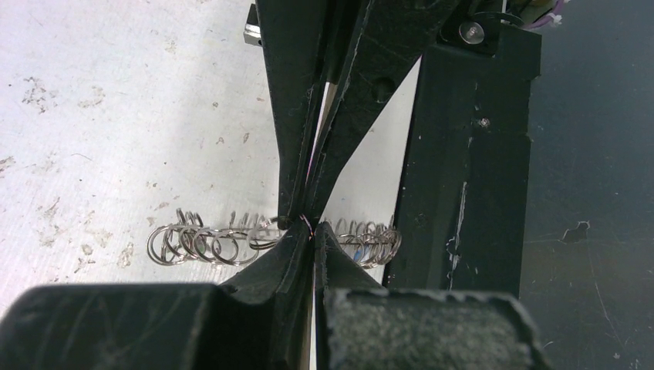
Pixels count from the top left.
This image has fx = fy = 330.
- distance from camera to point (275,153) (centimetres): 32.1
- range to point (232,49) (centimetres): 33.7
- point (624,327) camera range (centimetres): 33.3
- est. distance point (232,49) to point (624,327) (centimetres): 48.5
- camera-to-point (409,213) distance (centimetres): 32.7
